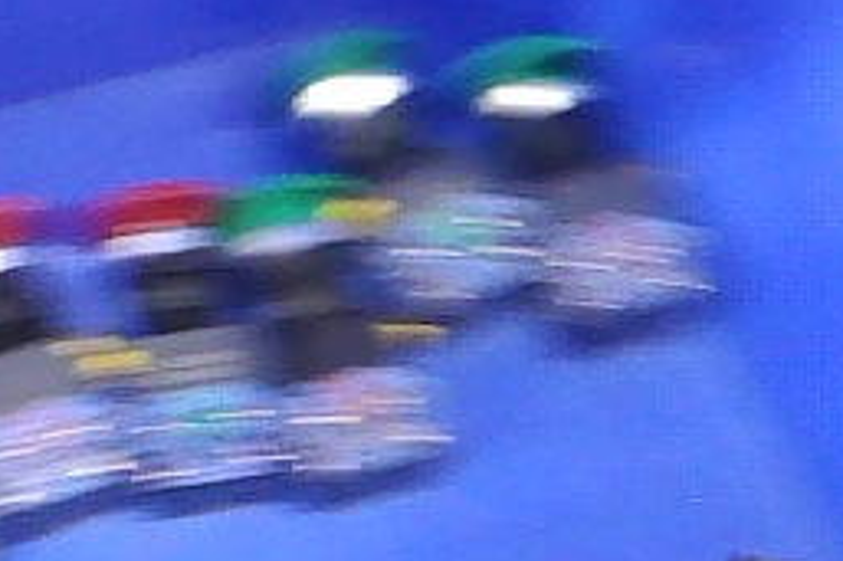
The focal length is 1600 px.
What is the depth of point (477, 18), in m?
0.455
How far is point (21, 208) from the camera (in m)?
0.386
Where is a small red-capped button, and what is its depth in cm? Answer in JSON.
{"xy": [155, 205], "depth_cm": 38.8}
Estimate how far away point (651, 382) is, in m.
0.411
